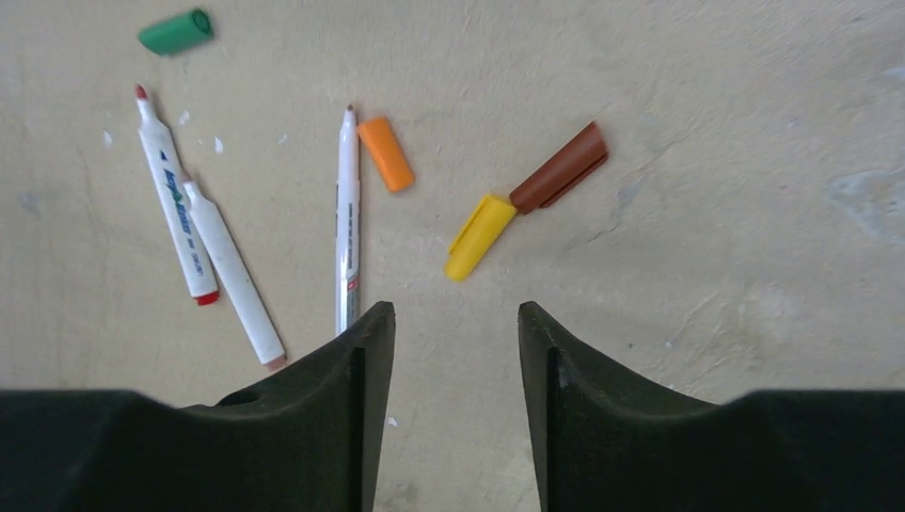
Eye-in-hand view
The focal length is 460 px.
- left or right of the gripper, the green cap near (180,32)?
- Left
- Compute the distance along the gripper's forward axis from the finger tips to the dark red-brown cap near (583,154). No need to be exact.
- 2 in
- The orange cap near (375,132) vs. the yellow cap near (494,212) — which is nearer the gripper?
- The yellow cap
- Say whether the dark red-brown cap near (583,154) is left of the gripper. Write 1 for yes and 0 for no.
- 0
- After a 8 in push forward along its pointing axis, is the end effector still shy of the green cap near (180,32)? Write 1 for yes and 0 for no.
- 0
